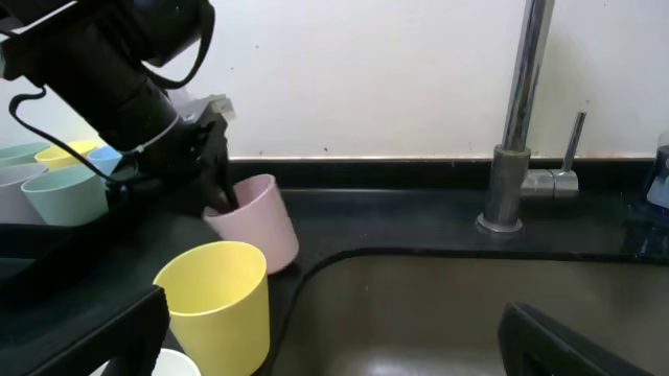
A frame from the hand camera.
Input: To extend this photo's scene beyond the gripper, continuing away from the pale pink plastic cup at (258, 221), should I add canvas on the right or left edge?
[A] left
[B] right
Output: [B] right
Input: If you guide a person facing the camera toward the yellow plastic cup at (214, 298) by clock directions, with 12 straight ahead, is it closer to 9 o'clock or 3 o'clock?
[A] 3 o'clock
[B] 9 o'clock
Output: [A] 3 o'clock
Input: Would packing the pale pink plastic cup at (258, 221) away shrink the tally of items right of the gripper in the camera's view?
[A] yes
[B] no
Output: [B] no
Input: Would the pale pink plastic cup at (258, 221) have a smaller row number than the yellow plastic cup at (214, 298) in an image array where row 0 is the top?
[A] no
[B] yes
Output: [B] yes
